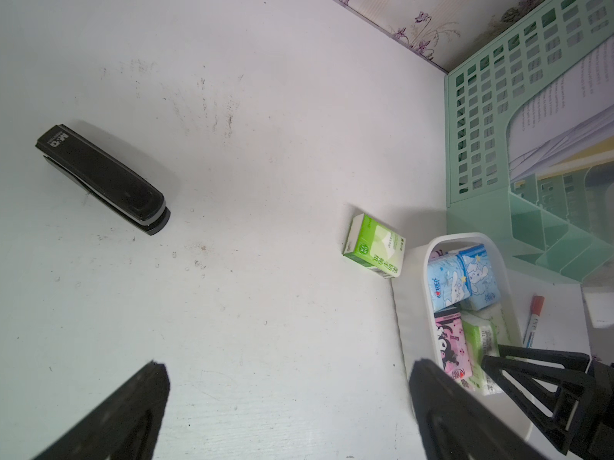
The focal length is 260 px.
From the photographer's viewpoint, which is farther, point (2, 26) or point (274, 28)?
point (274, 28)

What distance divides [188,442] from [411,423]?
0.271 meters

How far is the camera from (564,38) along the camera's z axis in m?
0.360

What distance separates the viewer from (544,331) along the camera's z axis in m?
0.523

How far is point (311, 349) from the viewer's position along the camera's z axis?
29.4cm

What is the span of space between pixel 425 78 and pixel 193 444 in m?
0.606

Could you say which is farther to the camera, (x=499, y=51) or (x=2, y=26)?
(x=499, y=51)

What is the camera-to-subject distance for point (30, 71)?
214 millimetres

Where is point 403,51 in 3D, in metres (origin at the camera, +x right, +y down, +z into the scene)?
(0.172, -0.301, 0.473)

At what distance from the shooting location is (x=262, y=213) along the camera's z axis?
0.292 m

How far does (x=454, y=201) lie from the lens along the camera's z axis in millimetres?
442

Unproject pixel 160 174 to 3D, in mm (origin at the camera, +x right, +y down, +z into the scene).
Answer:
(-148, -52, 250)

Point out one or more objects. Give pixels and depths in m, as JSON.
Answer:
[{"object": "stapler", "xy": [103, 183], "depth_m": 0.194}]

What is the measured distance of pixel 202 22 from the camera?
0.300m

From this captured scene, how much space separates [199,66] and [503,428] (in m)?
0.359

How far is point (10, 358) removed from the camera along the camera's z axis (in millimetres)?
181

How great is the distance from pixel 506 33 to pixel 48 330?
68.5cm

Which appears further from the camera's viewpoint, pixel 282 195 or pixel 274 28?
pixel 274 28
